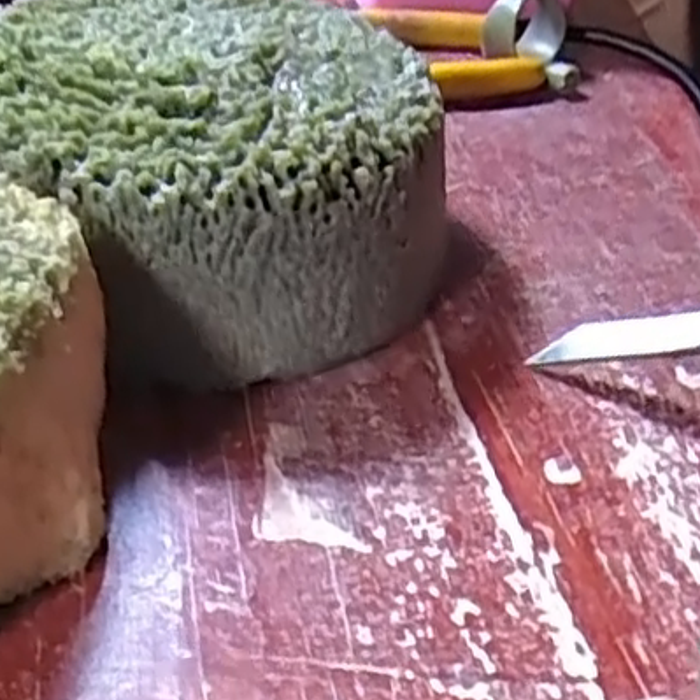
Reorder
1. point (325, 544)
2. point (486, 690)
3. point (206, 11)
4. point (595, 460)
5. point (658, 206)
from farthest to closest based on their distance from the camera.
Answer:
point (658, 206), point (206, 11), point (595, 460), point (325, 544), point (486, 690)

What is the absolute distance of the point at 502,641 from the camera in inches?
6.54

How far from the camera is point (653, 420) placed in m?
0.211

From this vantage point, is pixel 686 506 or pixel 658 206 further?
pixel 658 206

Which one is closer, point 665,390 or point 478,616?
point 478,616

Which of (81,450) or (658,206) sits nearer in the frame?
(81,450)

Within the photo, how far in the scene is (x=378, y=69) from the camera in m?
0.227

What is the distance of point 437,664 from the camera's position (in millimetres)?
162

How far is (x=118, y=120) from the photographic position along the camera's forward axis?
0.643 ft

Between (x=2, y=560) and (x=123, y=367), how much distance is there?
5.3 centimetres

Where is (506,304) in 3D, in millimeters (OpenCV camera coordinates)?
(34, -10, 238)

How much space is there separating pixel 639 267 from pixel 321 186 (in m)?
0.094

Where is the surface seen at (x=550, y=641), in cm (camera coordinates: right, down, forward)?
(3.1, 4.5, 16.7)

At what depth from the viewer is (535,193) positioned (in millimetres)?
279

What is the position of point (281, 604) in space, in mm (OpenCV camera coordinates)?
(-11, 40, 169)

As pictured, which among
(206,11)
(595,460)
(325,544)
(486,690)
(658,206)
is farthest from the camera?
(658,206)

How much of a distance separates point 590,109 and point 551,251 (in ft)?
0.269

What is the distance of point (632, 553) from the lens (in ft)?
0.600

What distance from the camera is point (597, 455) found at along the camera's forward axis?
20.2 cm

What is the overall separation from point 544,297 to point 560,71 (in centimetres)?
10.9

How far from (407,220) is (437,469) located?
5.1 cm

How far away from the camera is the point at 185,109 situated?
20.3cm

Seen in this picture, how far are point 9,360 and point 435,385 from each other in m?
0.090
